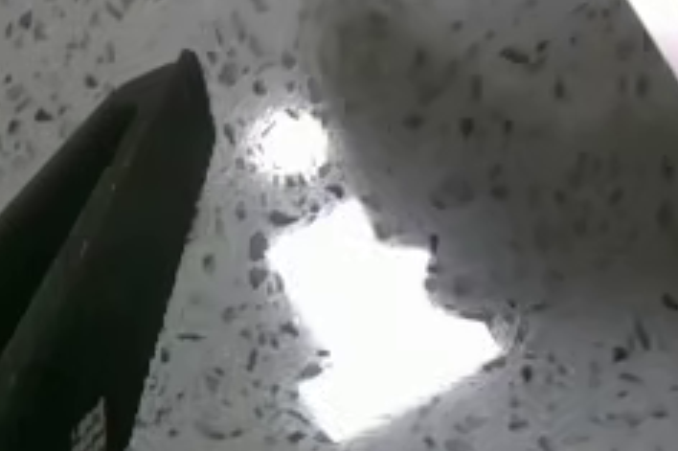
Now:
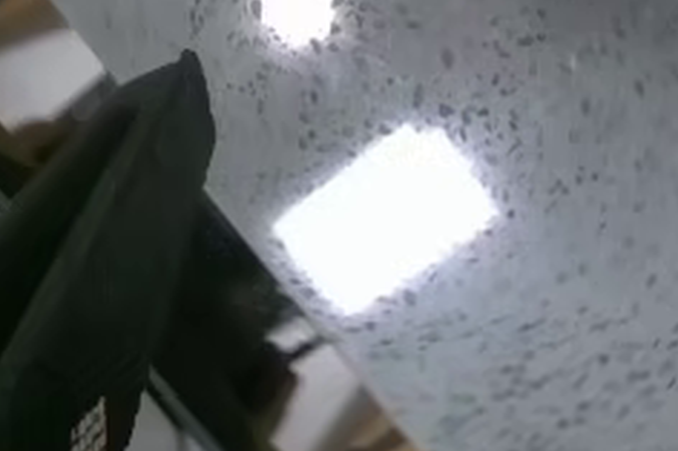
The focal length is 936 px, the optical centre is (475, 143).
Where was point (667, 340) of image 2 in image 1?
out of view
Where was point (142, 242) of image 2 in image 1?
on the gripper
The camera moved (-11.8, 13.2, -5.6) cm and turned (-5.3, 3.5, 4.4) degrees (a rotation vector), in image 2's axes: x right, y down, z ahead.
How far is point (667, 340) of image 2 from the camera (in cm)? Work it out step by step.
Same point in image 1: out of view, so can't triangulate
Depth by eye ≈ 26.1 cm
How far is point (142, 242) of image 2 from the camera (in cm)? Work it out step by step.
Same point in image 1: it moves with the camera, so can't triangulate
Depth by eye ≈ 10.4 cm
